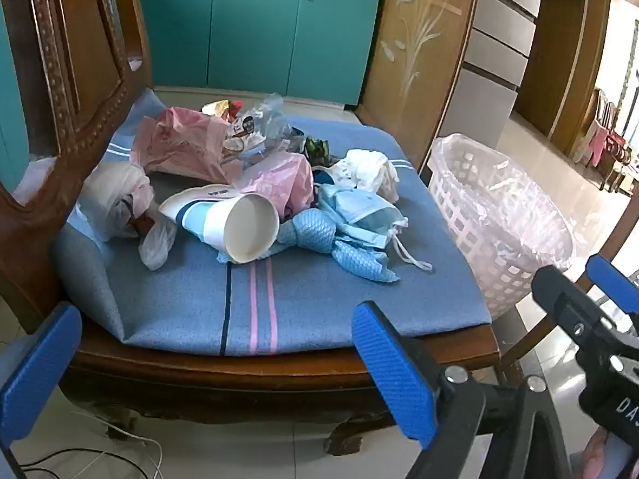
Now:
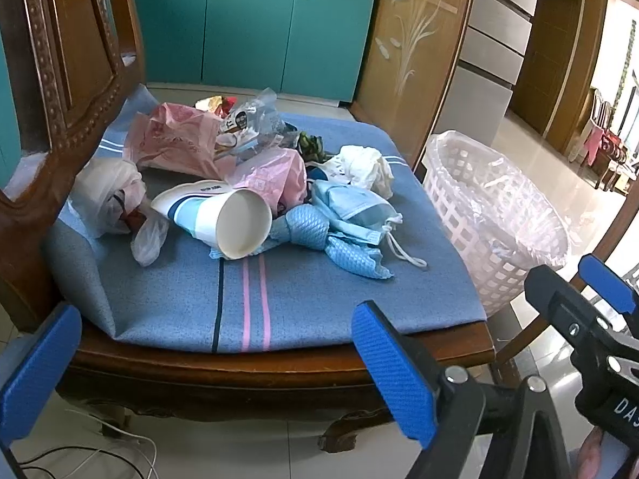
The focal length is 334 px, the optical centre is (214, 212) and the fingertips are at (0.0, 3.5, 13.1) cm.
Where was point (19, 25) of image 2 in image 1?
[27, 29]
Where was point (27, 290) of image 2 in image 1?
[35, 293]
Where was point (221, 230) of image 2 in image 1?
[229, 234]
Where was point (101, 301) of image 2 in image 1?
[109, 304]
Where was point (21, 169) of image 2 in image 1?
[30, 173]
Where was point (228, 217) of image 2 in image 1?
[235, 221]
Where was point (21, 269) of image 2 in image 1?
[29, 272]
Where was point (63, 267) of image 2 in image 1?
[71, 270]
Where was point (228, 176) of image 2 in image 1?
[236, 180]
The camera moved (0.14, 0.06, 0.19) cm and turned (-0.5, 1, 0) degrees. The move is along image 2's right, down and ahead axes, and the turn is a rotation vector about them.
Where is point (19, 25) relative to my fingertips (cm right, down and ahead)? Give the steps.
Match in image 1: (27, 29)
Lens distortion: too large to triangulate
Depth by eye: about 17.8 cm
Right of the camera: about -13.8 cm
Down from the camera: about -13.2 cm
From the fingertips = (right, down, depth) - fingertips = (-13.8, -13.2, 17.8) - (0.0, 3.5, 13.1) = (-13.8, -16.7, 4.7) cm
Between the fingers? no
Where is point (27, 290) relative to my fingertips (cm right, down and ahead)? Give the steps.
Match in image 1: (35, 293)
Lens distortion: too large to triangulate
Depth by eye: about 18.8 cm
Right of the camera: about -12.2 cm
Down from the camera: about 5.1 cm
From the fingertips = (right, down, depth) - fingertips = (-12.2, 5.1, 18.8) - (0.0, 3.5, 13.1) = (-12.2, 1.6, 5.7) cm
Between the fingers? no
